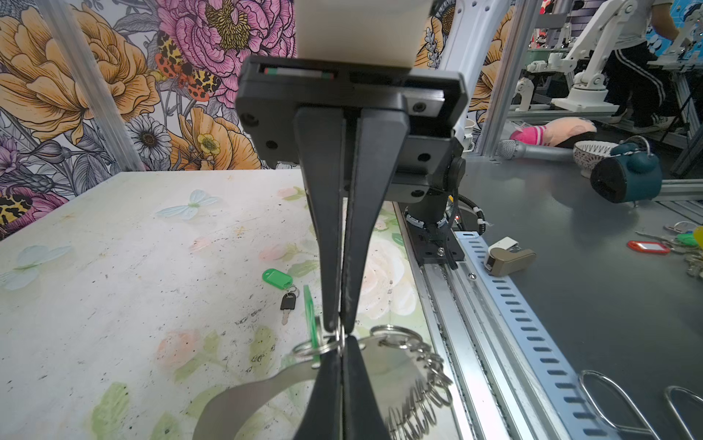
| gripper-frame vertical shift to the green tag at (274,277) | 0.148 metres down |
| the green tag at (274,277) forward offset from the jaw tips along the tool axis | 0.213 metres |
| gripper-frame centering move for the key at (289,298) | 0.071 metres to the left / 0.150 metres down |
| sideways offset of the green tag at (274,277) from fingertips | 0.099 metres to the left |
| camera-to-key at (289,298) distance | 0.321 metres |
